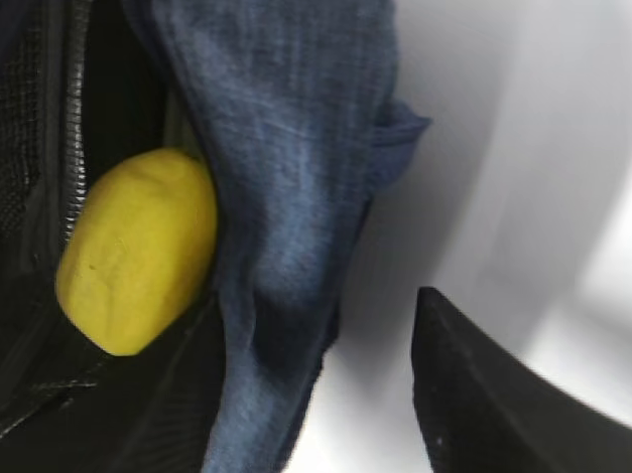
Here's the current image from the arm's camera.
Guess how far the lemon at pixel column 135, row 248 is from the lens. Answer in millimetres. Approx. 167 mm
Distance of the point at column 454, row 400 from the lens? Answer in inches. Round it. Approx. 4 in
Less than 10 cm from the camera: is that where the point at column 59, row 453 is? Yes
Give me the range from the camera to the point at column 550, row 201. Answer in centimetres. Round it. Approx. 14 cm
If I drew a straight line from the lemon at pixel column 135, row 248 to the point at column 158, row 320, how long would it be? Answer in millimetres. Approx. 28 mm
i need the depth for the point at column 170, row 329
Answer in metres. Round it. Approx. 0.10 m
